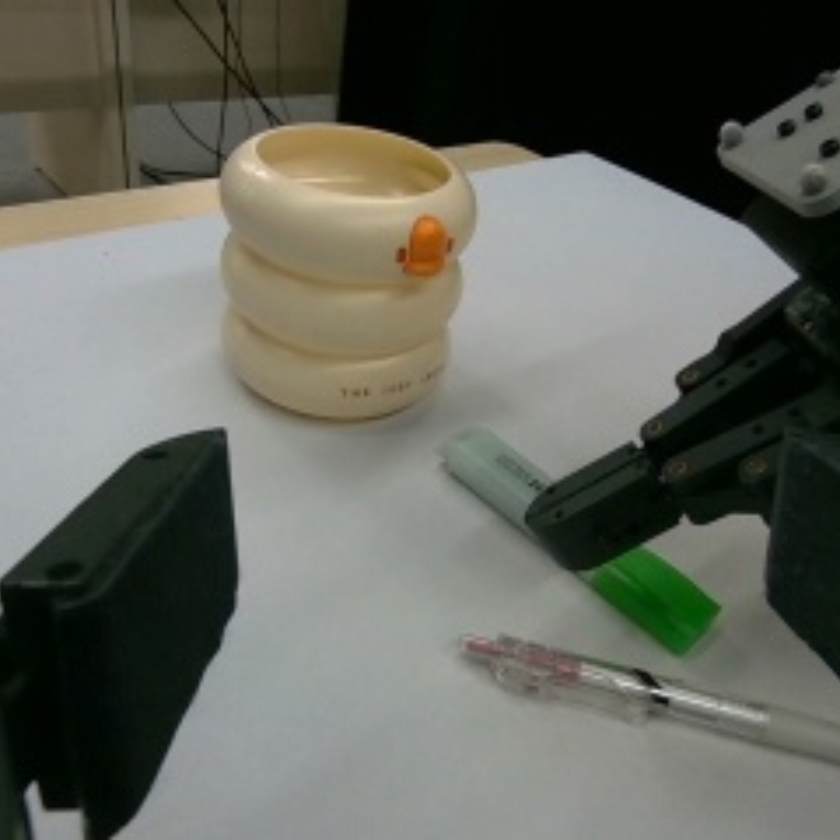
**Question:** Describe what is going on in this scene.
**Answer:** A cream-coloured, ring-shaped cup with a small orange decoration stands on a white surface, with a green and pale highlighter and a clear pen lying in front of it. A black robotic gripper reaches in from the right over the highlighter, and dark gripper fingers are visible at the edges of the view. Loose cables hang in the background.

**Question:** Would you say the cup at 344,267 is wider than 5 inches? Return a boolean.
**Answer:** False

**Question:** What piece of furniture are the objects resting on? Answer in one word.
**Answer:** Table

